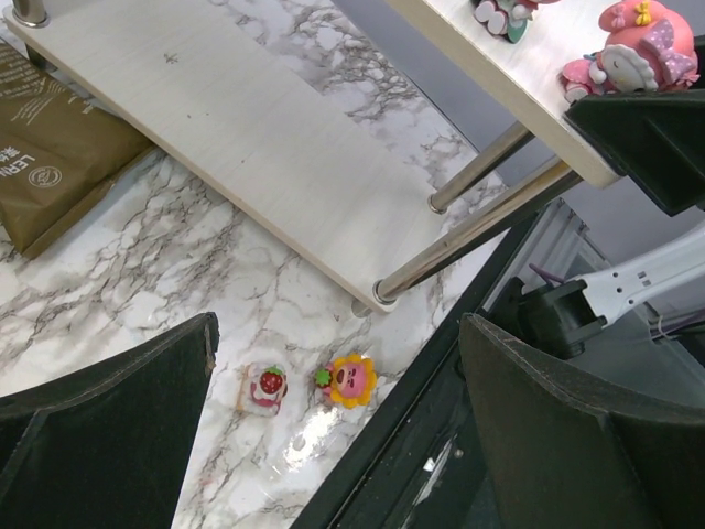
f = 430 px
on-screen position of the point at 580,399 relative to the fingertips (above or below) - Below.
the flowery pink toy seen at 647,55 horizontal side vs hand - Right.
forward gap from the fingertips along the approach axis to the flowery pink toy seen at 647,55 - 5.3 in.
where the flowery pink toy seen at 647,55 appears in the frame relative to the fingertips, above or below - Above.
